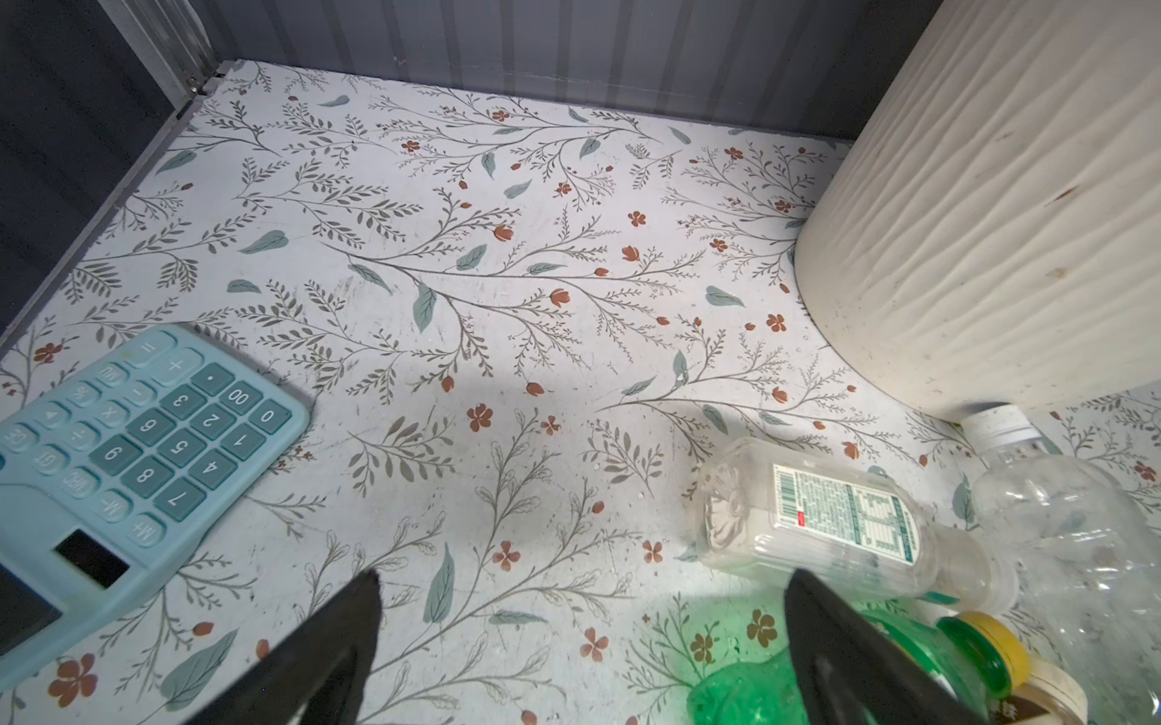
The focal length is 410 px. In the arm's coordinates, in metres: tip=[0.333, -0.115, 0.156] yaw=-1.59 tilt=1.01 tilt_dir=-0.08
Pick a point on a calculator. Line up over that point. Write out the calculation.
Calculator: at (135, 451)
Spot straight below the gripper: (549, 614)
Error right in the picture ≈ -0.214 m
Error up in the picture ≈ 0.068 m
Picture right, in the arm's axes = (cos(yaw), sin(yaw)) = (cos(-1.59), sin(-1.59)) = (-0.019, -1.000)
Picture up, in the arm's axes = (-sin(yaw), cos(yaw)) = (1.000, -0.019)
Move = error right · picture right + error up · picture up = -0.214 · (-0.019, -1.000) + 0.068 · (1.000, -0.019) = (0.072, 0.213) m
Target = tip + move = (0.333, -0.115) + (0.072, 0.213) = (0.405, 0.098) m
Length of the move = √(0.072² + 0.213²) = 0.225 m
Already lined up (within 0.02 m)? 0.225 ≥ 0.02, so no
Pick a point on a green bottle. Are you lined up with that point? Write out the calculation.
Green bottle: at (969, 650)
Spot straight below the gripper: (549, 614)
Error right in the picture ≈ 0.197 m
Error up in the picture ≈ -0.017 m
Picture right, in the arm's axes = (cos(yaw), sin(yaw)) = (cos(-1.59), sin(-1.59)) = (-0.019, -1.000)
Picture up, in the arm's axes = (-sin(yaw), cos(yaw)) = (1.000, -0.019)
Move = error right · picture right + error up · picture up = 0.197 · (-0.019, -1.000) + (-0.017) · (1.000, -0.019) = (-0.021, -0.197) m
Target = tip + move = (0.333, -0.115) + (-0.021, -0.197) = (0.312, -0.312) m
Length of the move = √((-0.021)² + (-0.197)²) = 0.198 m
Lined up (within 0.02 m)? 0.198 ≥ 0.02, so no
